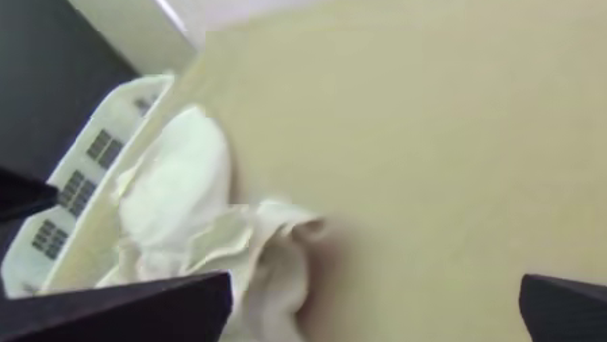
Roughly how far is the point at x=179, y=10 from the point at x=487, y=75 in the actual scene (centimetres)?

about 100.7 centimeters

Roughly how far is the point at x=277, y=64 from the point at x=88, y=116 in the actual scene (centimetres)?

about 119.9 centimeters

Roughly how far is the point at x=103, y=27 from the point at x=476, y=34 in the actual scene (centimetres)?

about 149.2 centimeters

